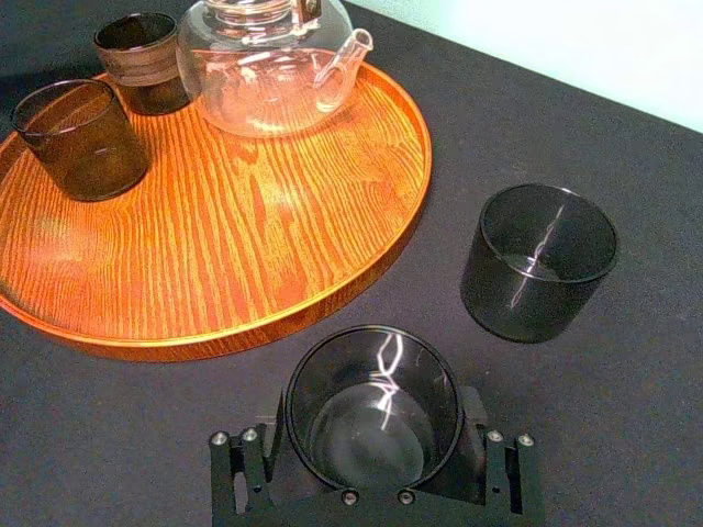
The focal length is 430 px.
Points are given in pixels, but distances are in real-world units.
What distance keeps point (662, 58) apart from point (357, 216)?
0.905 feet

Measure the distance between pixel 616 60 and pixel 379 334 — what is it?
33.9cm

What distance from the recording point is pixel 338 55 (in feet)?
0.970

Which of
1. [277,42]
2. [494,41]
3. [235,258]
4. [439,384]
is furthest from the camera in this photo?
[494,41]

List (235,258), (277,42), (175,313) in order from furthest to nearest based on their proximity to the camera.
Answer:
1. (277,42)
2. (235,258)
3. (175,313)

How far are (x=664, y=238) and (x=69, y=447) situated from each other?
14.10 inches

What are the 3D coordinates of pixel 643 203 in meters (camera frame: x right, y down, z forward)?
(0.197, -0.046, 0.293)

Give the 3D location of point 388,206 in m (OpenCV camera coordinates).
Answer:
(0.023, -0.043, 0.295)

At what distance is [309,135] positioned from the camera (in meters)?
0.349

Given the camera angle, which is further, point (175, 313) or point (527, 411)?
point (175, 313)

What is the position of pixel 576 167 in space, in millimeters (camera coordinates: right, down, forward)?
(164, -76, 318)

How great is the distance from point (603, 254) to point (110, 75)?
1.261 feet

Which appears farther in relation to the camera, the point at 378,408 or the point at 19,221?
the point at 19,221

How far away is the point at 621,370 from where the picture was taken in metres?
0.221

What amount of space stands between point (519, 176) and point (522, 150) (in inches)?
1.20

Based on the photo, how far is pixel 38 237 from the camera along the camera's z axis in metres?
0.291

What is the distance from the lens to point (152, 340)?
0.721 feet

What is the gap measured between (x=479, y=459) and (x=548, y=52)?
0.385 meters

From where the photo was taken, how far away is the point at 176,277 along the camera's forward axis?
0.266 metres

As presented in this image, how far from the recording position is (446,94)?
38.4 centimetres

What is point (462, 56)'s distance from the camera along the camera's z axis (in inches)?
16.76

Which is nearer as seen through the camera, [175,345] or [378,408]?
[378,408]

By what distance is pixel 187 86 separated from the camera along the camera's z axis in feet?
1.093
